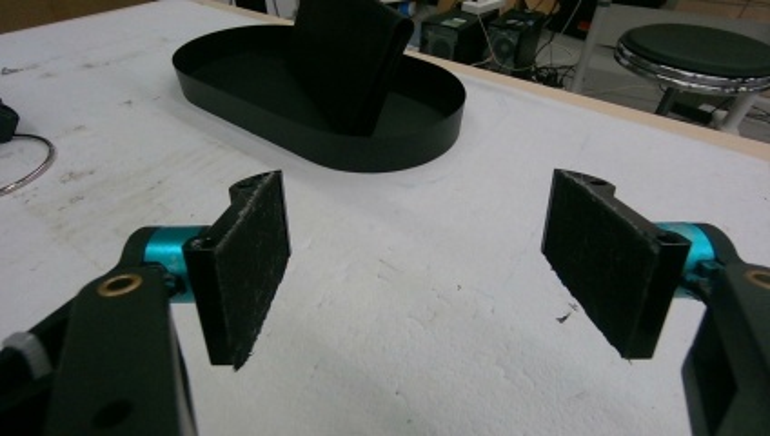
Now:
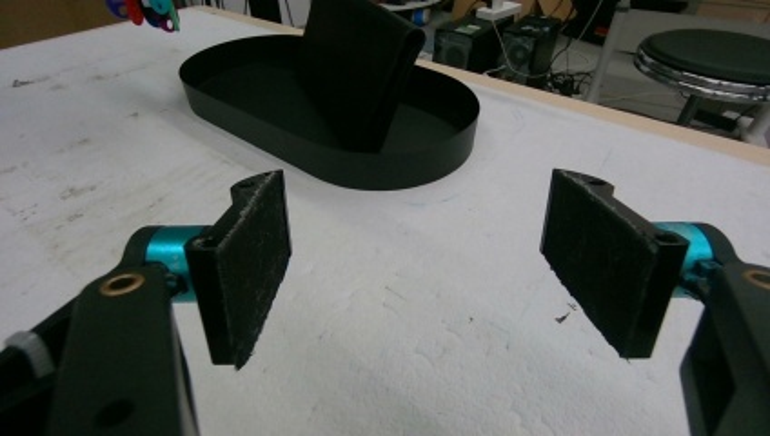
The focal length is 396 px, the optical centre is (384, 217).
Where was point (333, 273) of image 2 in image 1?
[330, 248]
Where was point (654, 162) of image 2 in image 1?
[629, 146]
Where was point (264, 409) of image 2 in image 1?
[270, 368]
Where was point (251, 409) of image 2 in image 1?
[258, 368]
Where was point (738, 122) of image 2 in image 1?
[713, 115]
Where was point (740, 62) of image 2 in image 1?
[712, 56]
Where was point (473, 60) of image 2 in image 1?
[458, 53]
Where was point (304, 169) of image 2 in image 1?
[297, 153]
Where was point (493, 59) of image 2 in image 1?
[478, 52]
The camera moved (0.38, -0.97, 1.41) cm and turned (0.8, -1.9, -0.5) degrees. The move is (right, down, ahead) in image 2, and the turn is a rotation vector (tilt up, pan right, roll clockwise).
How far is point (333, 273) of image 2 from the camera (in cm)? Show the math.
Same point in image 1: (330, 248)
Lens distortion: small
Corrected for the turn = (330, 248) rotated by (-0.8, 1.9, 0.5) degrees = (343, 253)
Disparity in y = 253 - 273 = -20 px
Pixels from centre = 253 - 217 = 36 px
Depth = (focal length * move down - pixels from centre * move ahead) / disparity = (396 * (-0.97) - 36 * 1.41) / (-20) = (-384.12 - 50.76) / (-20) = -434.88 / (-20) = 21.7 cm
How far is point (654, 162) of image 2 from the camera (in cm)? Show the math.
Same point in image 1: (629, 146)
Lens distortion: small
Corrected for the turn = (629, 146) rotated by (-0.8, 1.9, 0.5) degrees = (648, 152)
Disparity in y = 152 - 162 = -10 px
Pixels from centre = 152 - 217 = -65 px
Depth = (focal length * move down - pixels from centre * move ahead) / disparity = (396 * (-0.97) - (-65) * 1.41) / (-10) = (-384.12 - (-91.65)) / (-10) = -292.47 / (-10) = 29.2 cm
